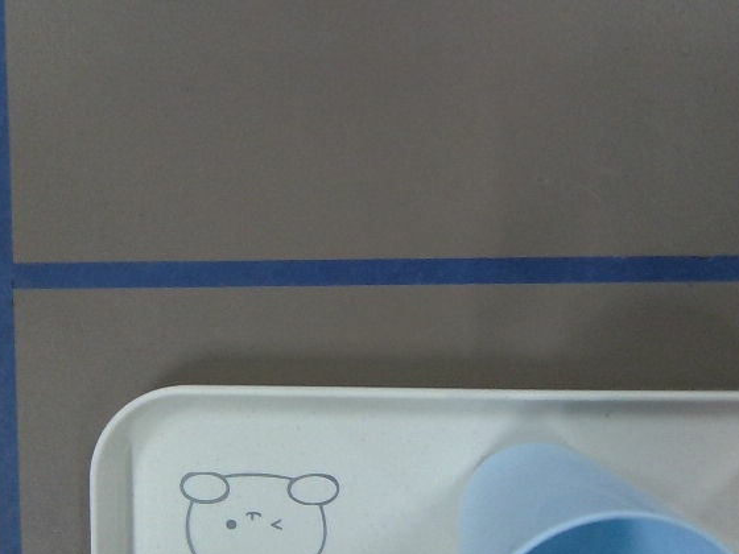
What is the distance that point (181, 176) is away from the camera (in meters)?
0.231

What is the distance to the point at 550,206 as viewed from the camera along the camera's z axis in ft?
0.752

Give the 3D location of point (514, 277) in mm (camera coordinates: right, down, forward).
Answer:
(54, 0, 231)

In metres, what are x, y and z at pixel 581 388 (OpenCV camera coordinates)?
(0.080, 0.042, 0.232)

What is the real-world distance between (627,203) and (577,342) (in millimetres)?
55

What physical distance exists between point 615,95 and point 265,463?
190 mm

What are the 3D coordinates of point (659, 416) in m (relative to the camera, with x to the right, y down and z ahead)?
(0.107, 0.052, 0.228)

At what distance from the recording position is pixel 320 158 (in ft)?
0.754

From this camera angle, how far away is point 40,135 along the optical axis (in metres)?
0.231

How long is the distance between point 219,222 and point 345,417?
87 millimetres

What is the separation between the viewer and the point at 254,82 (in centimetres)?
22.9

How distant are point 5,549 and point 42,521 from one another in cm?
1.9

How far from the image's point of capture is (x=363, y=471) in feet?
0.764

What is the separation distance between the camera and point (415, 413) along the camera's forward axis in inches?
9.09

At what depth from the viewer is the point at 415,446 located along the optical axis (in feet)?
0.760

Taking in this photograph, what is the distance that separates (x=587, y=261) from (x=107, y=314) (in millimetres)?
183

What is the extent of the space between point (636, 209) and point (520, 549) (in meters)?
0.137

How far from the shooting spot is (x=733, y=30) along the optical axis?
0.739ft
